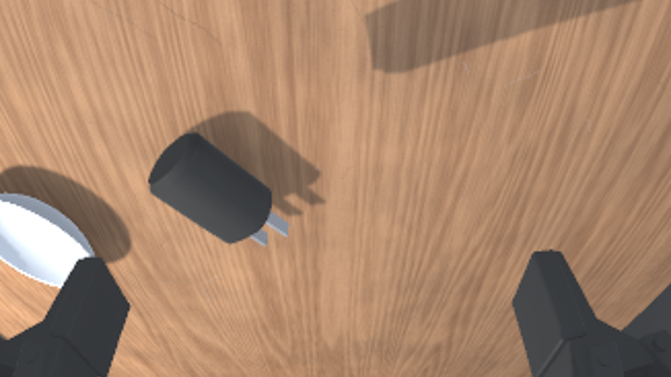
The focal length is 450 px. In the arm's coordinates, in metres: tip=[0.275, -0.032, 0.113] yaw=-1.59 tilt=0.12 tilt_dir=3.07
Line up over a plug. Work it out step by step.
Plug: pixel (213, 190)
Spot straight below the gripper: (320, 103)
Gap right in the image ≈ -0.039 m
Gap up in the image ≈ -0.020 m
Image right, in the arm's axes = (cos(yaw), sin(yaw)) = (cos(-1.59), sin(-1.59)) = (-0.019, -1.000)
Image up, in the arm's axes = (-sin(yaw), cos(yaw)) = (1.000, -0.019)
Move = gap right · image right + gap up · image up = -0.039 · (-0.019, -1.000) + (-0.020) · (1.000, -0.019) = (-0.019, 0.039) m
Target = tip + move = (0.275, -0.032) + (-0.019, 0.039) = (0.256, 0.007) m
Distance to move = √((-0.019)² + 0.039²) = 0.043 m
Lined up before moving (within 0.02 m)? 0.043 ≥ 0.02, so no
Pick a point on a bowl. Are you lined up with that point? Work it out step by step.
Bowl: pixel (29, 235)
Spot straight below the gripper: (320, 103)
Gap right in the image ≈ -0.178 m
Gap up in the image ≈ -0.086 m
Image right, in the arm's axes = (cos(yaw), sin(yaw)) = (cos(-1.59), sin(-1.59)) = (-0.019, -1.000)
Image up, in the arm's axes = (-sin(yaw), cos(yaw)) = (1.000, -0.019)
Move = gap right · image right + gap up · image up = -0.178 · (-0.019, -1.000) + (-0.086) · (1.000, -0.019) = (-0.083, 0.180) m
Target = tip + move = (0.275, -0.032) + (-0.083, 0.180) = (0.192, 0.148) m
Distance to move = √((-0.083)² + 0.180²) = 0.198 m
Lined up (within 0.02 m)? 0.198 ≥ 0.02, so no
